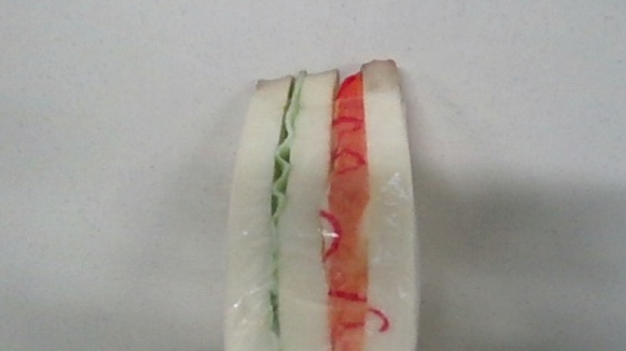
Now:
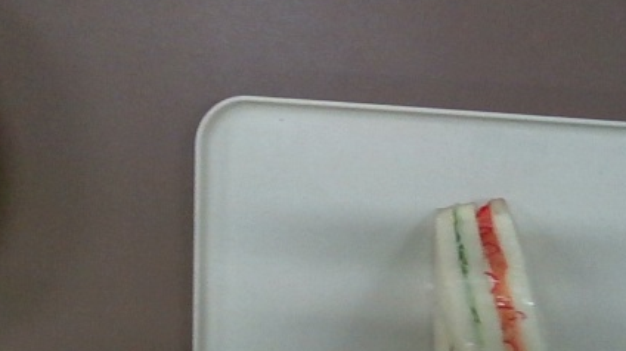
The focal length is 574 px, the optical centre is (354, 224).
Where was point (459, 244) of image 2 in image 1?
[283, 148]
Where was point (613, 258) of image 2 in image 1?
[619, 202]
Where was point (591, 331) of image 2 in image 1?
[565, 341]
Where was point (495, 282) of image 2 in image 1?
[335, 237]
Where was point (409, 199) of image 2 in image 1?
[206, 59]
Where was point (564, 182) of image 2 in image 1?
[528, 33]
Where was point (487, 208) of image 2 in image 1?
[359, 80]
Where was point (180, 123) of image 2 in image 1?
out of view
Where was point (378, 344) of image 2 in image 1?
[159, 345]
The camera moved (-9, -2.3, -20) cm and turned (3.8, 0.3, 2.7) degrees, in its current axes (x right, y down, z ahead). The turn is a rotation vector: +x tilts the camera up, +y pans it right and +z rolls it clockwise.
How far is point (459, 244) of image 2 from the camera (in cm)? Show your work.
Same point in image 1: (283, 148)
Lens distortion: small
Without the rotation = (283, 148) rotated by (-3.8, -0.3, -2.7) degrees = (278, 190)
Shift in x = 278 - 459 = -181 px
Pixels from centre = 278 - 354 = -76 px
Depth = (focal length * move right - pixels from centre * move ahead) / shift = (574 * (-9) - (-76) * (-20)) / (-181) = (-5166 - 1520) / (-181) = -6686 / (-181) = 36.9 cm
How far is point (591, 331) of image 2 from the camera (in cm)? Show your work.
Same point in image 1: (565, 341)
Lens distortion: small
Without the rotation = (565, 341) rotated by (-3.8, -0.3, -2.7) degrees = (571, 371)
Shift in y = 371 - 331 = 40 px
Pixels from centre = 371 - 224 = 147 px
Depth = (focal length * move down - pixels from centre * move ahead) / shift = (574 * (-2.3) - 147 * (-20)) / 40 = (-1320.2 - (-2940)) / 40 = 1619.8 / 40 = 40.5 cm
